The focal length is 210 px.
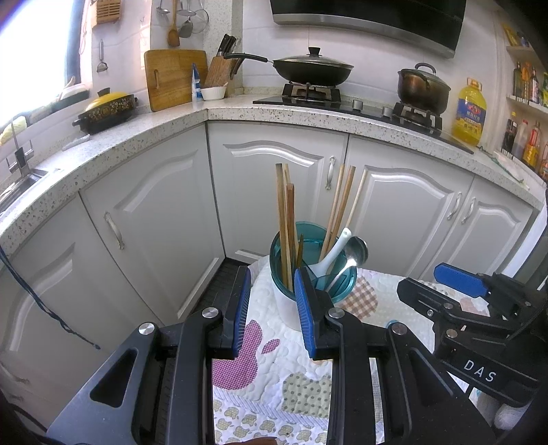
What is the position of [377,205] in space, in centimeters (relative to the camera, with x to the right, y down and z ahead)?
(33.7, -5.7, 60.7)

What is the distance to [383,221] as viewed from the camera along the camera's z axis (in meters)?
0.634

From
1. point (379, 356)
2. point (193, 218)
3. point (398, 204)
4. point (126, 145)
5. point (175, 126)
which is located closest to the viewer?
point (379, 356)

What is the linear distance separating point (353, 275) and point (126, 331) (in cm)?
59.5

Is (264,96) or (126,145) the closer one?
(126,145)

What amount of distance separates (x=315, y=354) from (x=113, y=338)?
1.954ft

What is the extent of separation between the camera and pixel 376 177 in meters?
0.556

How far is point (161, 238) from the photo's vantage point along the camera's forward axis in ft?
1.832

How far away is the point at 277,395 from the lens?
228 mm

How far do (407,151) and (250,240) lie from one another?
686 millimetres

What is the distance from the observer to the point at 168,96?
0.687 metres

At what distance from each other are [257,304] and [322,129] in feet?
1.525

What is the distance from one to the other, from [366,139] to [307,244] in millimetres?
378

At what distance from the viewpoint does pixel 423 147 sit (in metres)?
0.427

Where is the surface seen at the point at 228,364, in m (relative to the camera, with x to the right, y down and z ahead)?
(-0.064, 0.214, 0.264)

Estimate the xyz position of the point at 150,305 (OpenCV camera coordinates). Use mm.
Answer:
(-372, 251, 541)

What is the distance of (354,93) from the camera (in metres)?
0.858

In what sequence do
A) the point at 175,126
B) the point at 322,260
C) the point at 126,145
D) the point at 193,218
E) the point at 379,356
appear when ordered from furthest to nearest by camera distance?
the point at 193,218 > the point at 175,126 > the point at 126,145 > the point at 322,260 > the point at 379,356

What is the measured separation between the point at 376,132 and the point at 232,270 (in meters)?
0.856

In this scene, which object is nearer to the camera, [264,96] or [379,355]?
[379,355]

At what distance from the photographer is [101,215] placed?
0.339 metres

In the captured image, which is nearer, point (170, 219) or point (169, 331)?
point (169, 331)

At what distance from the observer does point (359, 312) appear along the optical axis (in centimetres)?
33.5
